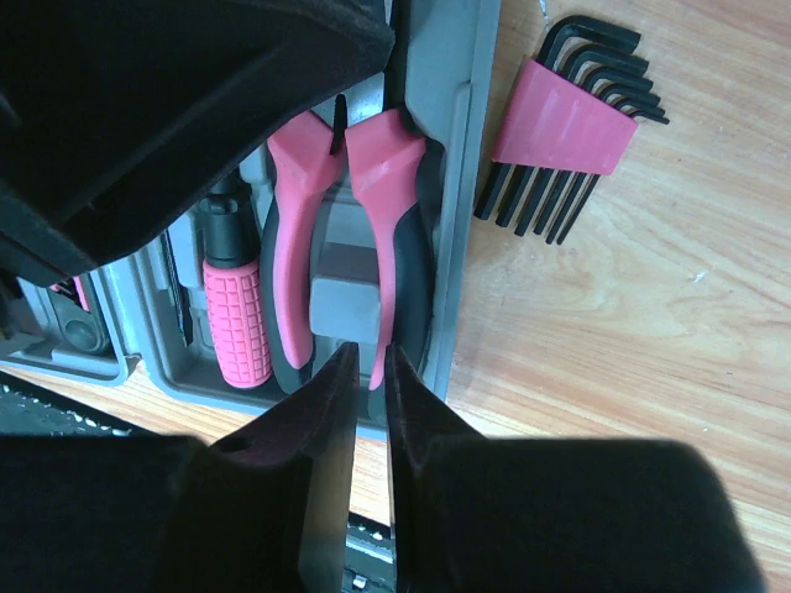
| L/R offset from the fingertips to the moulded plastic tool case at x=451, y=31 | 0.8 inches right |
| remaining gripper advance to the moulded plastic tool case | 1.6 inches |
